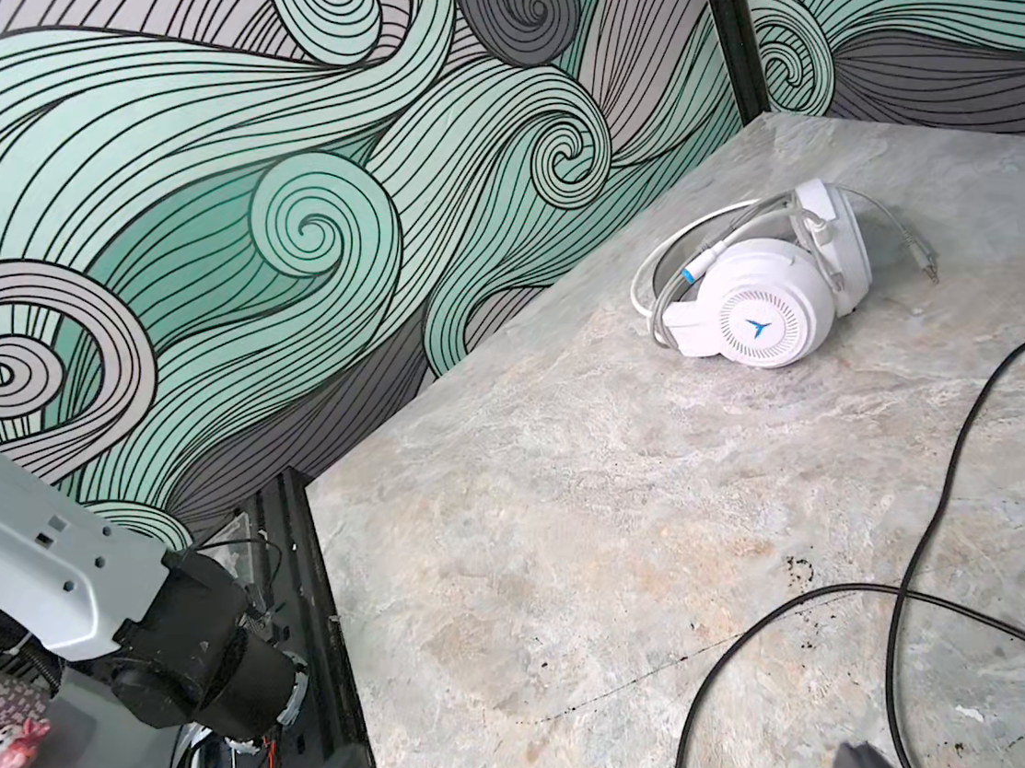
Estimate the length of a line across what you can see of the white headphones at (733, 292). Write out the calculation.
Actual size ≈ 16.8 cm
Opposite edges: (649, 319), (866, 251)
Apparent size = √((866 - 649)² + (319 - 251)²) = 227 px
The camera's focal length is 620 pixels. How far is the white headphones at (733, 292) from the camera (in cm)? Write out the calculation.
Distance = focal length × actual size / apparent size = 620 × 16.8 / 227 = 45.9 cm
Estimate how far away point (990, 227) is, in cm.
49.7
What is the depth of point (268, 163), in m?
0.613
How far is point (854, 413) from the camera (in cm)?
43.8
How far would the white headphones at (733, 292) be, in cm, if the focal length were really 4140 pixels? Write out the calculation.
Distance = focal length × actual size / apparent size = 4140 × 16.8 / 227 = 306.4 cm
